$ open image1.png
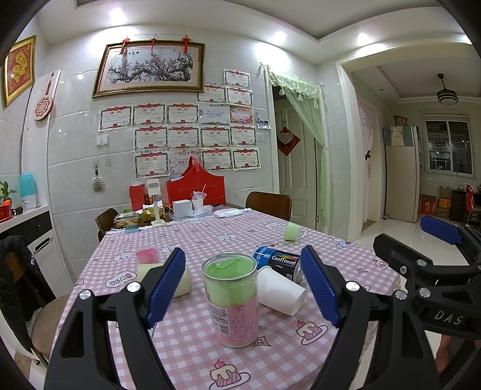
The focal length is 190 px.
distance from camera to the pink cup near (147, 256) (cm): 38
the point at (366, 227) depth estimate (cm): 245
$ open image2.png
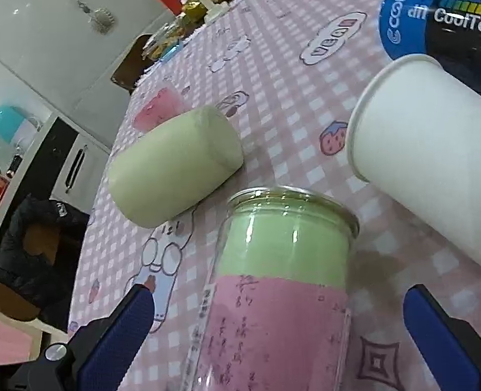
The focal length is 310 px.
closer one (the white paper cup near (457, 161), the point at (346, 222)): white paper cup near (457, 161)
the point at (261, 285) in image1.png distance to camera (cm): 29
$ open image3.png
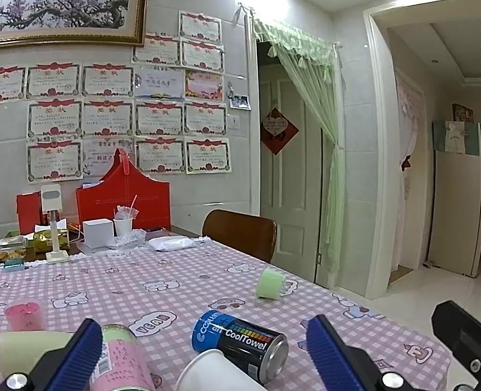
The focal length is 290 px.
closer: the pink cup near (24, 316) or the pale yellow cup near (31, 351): pale yellow cup
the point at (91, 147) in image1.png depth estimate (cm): 101
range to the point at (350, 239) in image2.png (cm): 14
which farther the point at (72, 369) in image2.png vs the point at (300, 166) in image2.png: point at (300, 166) in image2.png
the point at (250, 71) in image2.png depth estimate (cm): 37
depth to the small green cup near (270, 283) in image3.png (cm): 53
